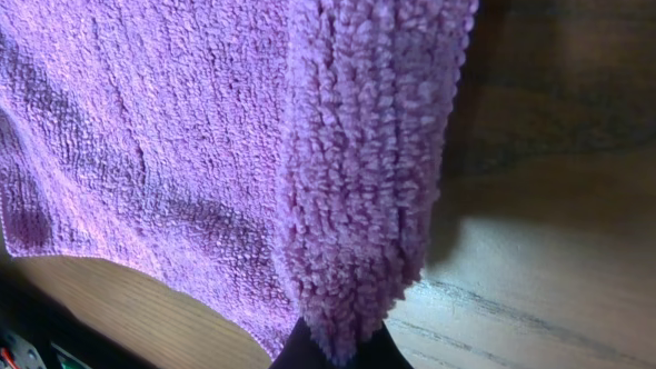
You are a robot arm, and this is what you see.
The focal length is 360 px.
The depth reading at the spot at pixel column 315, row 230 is 0.085 m.
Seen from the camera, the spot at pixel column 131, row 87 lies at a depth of 0.139 m.
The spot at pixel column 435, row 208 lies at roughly 0.102 m from the camera.
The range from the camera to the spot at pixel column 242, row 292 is 0.145 m.
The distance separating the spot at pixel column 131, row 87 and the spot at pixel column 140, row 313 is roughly 0.155 m.
